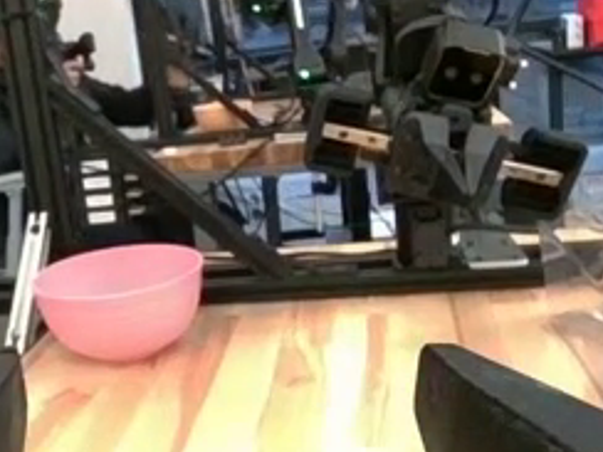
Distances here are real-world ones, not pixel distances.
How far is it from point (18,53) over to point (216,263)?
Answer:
Best guess: 11.3 in.
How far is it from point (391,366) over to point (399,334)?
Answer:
Best guess: 2.5 in.
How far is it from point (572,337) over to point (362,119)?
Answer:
Best guess: 9.0 in.
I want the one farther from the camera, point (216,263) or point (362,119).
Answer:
Point (216,263) is more distant.
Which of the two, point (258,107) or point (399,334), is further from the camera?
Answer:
Point (258,107) is deeper.
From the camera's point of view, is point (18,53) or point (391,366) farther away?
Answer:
Point (18,53) is more distant.
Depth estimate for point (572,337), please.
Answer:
Maybe 25.0 in.
